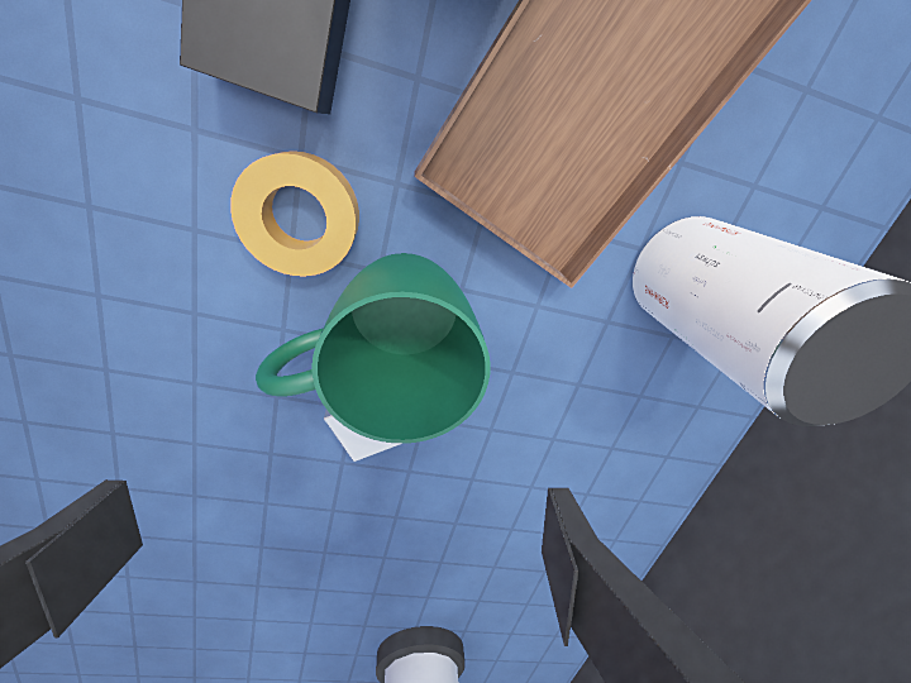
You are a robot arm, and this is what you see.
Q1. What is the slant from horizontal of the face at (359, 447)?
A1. About 0 deg

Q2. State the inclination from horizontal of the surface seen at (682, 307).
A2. About 90 deg

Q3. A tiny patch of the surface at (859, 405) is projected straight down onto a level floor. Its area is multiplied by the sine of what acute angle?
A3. About 90 deg

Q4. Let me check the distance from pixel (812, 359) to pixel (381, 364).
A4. About 20.5 cm

